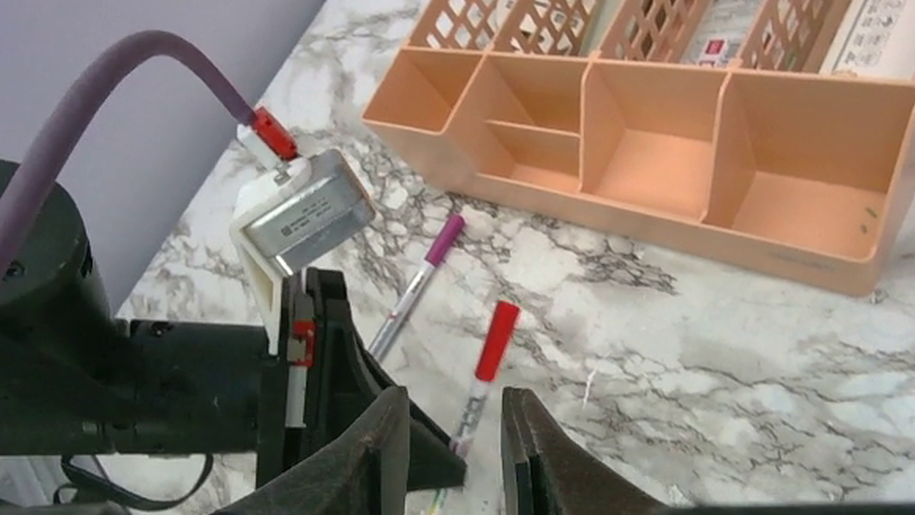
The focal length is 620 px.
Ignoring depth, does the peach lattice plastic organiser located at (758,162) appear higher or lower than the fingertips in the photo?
In the photo, the peach lattice plastic organiser located at (758,162) appears higher than the fingertips.
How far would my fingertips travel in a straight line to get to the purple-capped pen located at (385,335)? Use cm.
The fingertips are 31.5 cm from the purple-capped pen located at (385,335).
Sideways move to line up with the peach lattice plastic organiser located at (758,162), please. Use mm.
169 mm right, approximately.
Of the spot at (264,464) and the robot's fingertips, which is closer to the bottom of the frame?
The spot at (264,464) is closer to the bottom edge than the robot's fingertips.
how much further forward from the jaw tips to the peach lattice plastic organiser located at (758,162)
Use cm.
Close to 21.4 cm.
